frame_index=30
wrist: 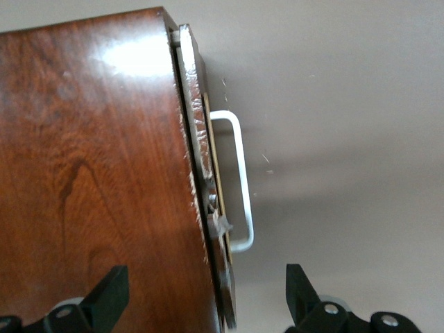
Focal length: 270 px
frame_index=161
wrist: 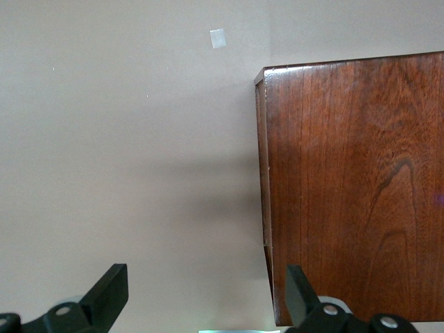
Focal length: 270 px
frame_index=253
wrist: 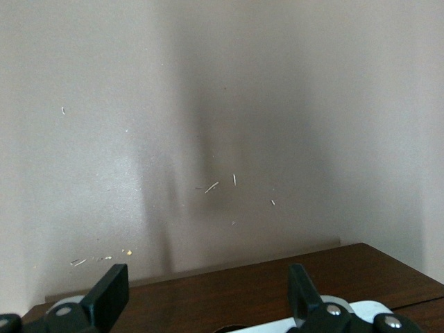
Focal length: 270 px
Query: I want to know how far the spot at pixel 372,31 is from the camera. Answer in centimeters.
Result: 28.1 cm.
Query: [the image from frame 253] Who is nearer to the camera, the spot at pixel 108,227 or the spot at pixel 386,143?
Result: The spot at pixel 108,227.
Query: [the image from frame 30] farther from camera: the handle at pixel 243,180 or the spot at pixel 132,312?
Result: The handle at pixel 243,180.
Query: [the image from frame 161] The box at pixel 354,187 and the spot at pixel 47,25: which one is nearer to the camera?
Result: The box at pixel 354,187.
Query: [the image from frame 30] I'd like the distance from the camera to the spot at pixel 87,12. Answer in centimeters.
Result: 41.0 cm.
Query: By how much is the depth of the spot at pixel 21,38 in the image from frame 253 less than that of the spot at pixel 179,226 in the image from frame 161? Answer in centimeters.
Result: 34.5 cm.
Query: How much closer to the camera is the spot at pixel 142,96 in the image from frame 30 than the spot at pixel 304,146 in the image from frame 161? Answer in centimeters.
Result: 7.5 cm.
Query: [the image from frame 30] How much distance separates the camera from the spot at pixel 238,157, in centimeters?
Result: 45.4 cm.
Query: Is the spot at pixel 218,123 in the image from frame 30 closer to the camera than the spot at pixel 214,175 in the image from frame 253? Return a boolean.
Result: False
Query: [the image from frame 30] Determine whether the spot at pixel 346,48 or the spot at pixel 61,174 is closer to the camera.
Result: The spot at pixel 61,174.
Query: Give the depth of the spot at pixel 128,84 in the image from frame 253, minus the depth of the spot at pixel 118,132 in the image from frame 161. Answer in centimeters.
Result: -28.1 cm.
